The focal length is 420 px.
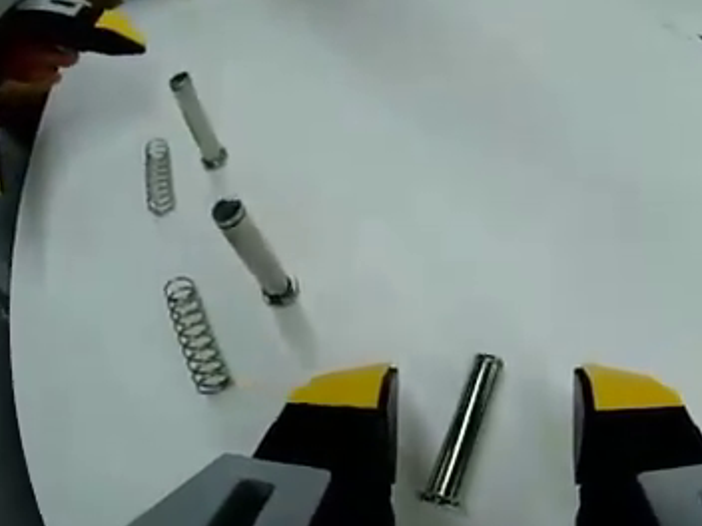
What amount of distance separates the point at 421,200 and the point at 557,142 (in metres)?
0.084

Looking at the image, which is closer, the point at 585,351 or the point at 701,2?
the point at 585,351

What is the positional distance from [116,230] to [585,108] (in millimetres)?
290

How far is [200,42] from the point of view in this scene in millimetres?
330

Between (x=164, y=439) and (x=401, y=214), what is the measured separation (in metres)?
0.151

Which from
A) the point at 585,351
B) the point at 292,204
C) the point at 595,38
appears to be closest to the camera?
the point at 585,351

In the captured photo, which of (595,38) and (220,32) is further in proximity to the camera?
(220,32)

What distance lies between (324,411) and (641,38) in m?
0.351

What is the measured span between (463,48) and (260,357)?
23.7 centimetres

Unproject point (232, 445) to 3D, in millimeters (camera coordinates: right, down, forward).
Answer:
(-51, 72, 153)

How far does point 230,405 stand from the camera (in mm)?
162

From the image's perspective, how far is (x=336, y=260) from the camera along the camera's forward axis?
0.188m

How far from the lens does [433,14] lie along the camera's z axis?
293 mm

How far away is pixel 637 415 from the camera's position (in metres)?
0.073

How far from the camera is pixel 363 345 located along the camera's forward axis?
165 millimetres

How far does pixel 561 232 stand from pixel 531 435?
0.093 m

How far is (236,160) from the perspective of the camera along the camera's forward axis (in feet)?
0.767

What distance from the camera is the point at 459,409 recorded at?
0.139 meters

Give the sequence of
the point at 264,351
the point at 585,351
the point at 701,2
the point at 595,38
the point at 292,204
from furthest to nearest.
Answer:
the point at 701,2 > the point at 595,38 > the point at 292,204 > the point at 264,351 > the point at 585,351

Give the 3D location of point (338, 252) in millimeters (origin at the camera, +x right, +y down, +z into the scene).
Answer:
(-6, -5, 190)

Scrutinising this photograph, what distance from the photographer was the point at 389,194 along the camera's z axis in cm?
20.2

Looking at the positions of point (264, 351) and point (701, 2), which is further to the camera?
point (701, 2)

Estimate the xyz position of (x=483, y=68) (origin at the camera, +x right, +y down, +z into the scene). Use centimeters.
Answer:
(8.3, -12.7, 24.5)
